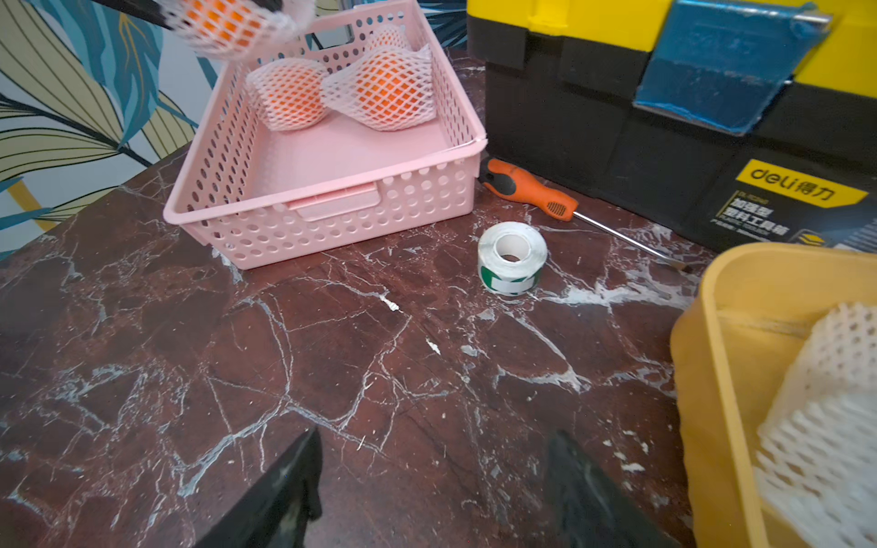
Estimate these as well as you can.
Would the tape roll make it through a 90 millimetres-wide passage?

yes

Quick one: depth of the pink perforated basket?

roughly 231 millimetres

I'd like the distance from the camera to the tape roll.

roughly 256 millimetres

